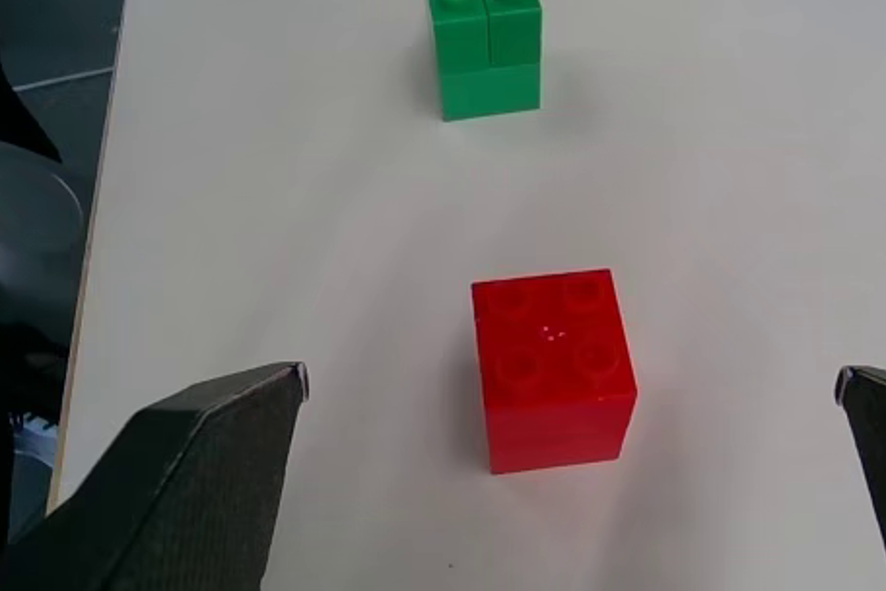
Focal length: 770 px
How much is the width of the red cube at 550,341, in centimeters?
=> Approx. 2.9cm.
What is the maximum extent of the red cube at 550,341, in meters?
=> Approx. 0.042m.
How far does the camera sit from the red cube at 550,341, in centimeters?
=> Approx. 15.6cm.
